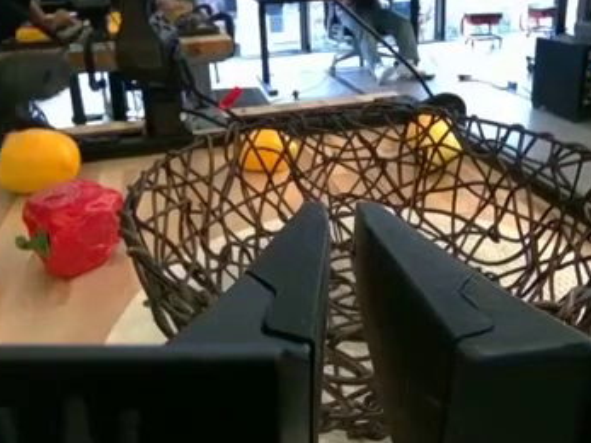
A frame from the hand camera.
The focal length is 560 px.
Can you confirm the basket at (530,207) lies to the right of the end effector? Yes
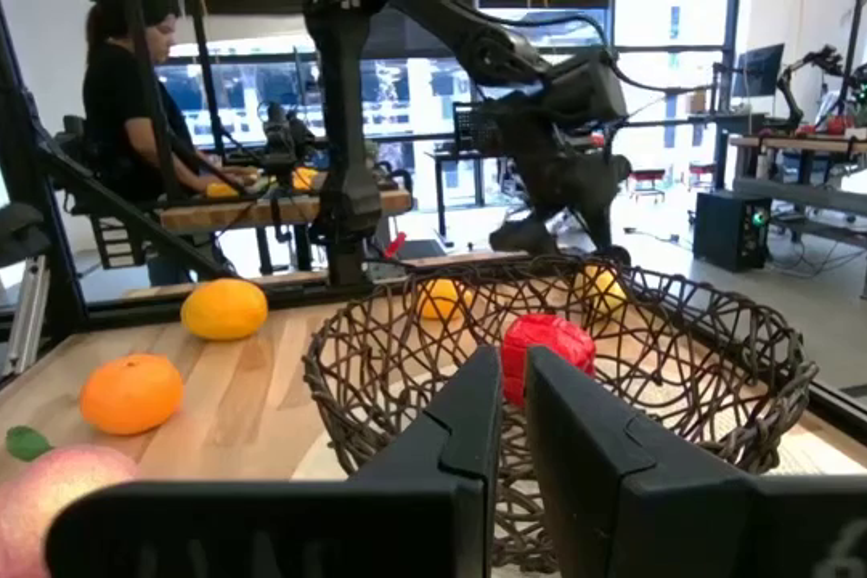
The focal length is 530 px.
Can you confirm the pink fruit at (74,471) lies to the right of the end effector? No
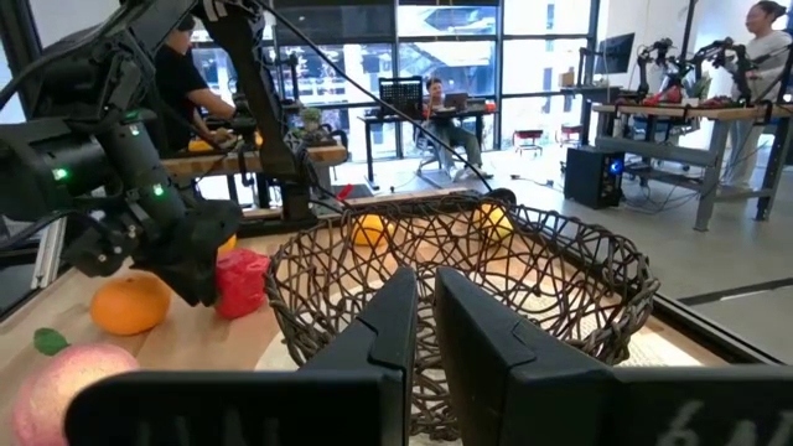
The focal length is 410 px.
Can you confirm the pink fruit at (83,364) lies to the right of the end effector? No
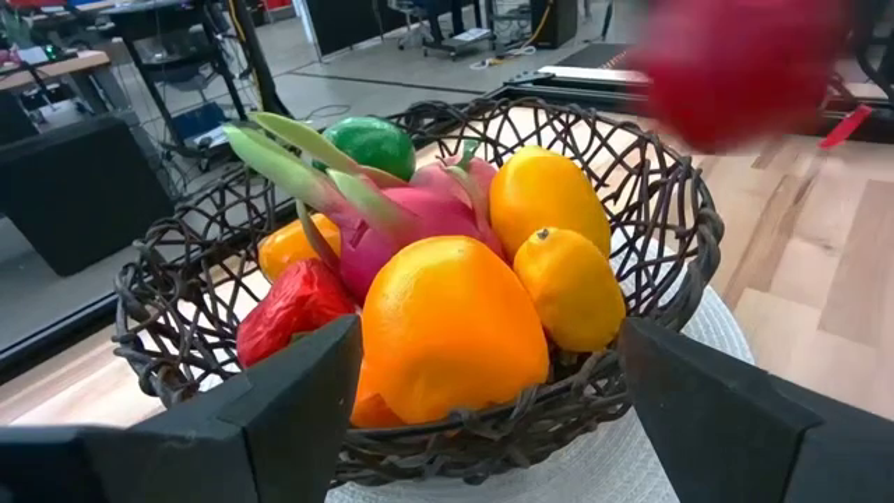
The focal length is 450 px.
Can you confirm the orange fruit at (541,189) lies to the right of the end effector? Yes
